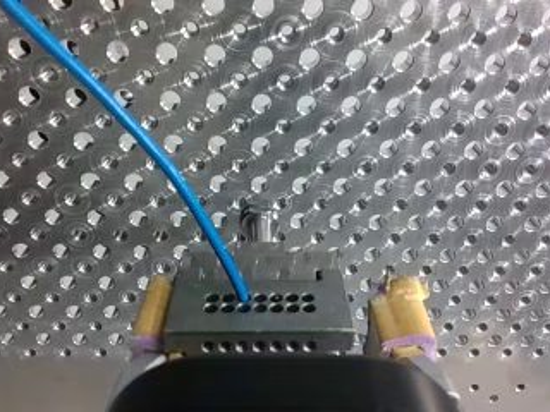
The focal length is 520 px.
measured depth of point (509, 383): 32 cm
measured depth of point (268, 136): 24 cm
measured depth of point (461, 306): 29 cm
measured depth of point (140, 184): 25 cm
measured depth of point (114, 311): 29 cm
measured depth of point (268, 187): 25 cm
